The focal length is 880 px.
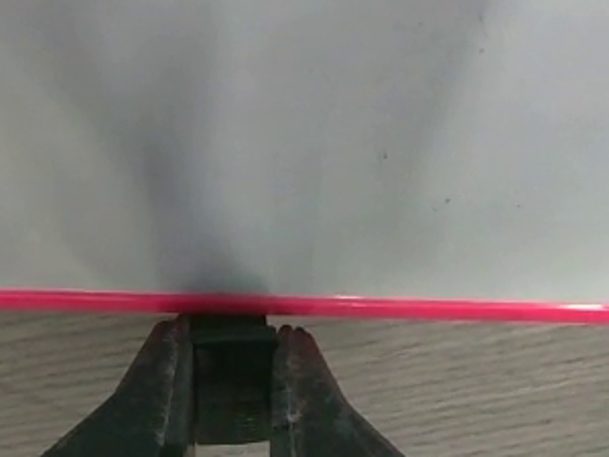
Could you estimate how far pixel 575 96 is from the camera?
0.159 m

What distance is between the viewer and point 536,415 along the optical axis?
0.187m

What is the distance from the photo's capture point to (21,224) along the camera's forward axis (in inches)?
6.07

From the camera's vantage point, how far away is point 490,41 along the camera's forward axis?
6.08 inches

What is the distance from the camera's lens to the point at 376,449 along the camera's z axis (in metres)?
0.094

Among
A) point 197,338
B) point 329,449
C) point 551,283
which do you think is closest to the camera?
point 329,449

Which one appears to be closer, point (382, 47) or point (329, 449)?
point (329, 449)

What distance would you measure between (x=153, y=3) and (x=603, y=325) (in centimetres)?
11.0

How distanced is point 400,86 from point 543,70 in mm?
25

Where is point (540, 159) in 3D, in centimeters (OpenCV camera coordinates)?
(4.2, -1.2, 16.2)

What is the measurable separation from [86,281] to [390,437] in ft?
0.234

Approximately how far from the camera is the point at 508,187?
0.163 m

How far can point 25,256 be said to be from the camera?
0.156 m

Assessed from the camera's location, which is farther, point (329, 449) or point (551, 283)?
point (551, 283)

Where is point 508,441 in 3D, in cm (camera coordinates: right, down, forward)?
(4.3, 4.5, 18.7)

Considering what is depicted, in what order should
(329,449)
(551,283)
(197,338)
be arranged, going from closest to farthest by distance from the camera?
(329,449) → (197,338) → (551,283)

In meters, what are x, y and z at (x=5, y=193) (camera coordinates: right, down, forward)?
(-0.053, -0.006, 0.152)

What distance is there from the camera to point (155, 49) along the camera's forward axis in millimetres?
148

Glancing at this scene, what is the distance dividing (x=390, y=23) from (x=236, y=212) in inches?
1.66

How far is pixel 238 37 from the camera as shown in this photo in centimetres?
14.9

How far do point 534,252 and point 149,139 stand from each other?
0.247ft

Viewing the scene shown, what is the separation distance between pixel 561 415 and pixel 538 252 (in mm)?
40
